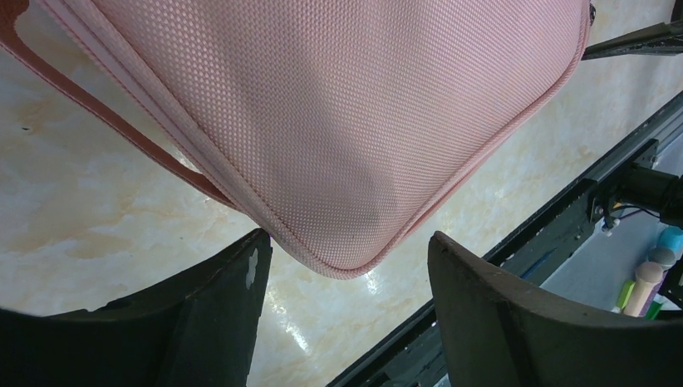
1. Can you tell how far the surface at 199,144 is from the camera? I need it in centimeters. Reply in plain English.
The z-distance from the camera to the surface at 199,144 is 11.2 centimeters.
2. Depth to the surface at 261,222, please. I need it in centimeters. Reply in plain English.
The image puts the surface at 261,222 at a depth of 13.3 centimeters.
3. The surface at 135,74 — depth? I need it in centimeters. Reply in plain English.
The surface at 135,74 lies at roughly 9.9 centimeters from the camera.
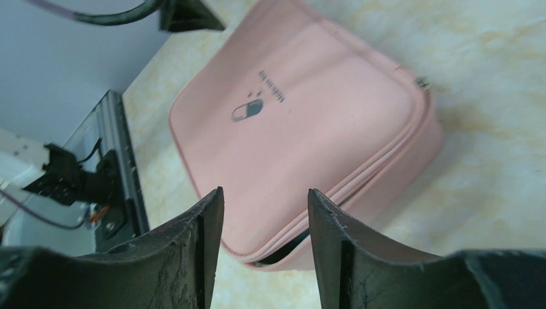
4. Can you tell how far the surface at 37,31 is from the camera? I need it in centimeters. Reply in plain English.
The z-distance from the camera to the surface at 37,31 is 58.2 centimeters.
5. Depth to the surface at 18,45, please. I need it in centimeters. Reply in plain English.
The image puts the surface at 18,45 at a depth of 58.6 centimeters.
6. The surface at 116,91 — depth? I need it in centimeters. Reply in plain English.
The surface at 116,91 lies at roughly 75.3 centimeters from the camera.
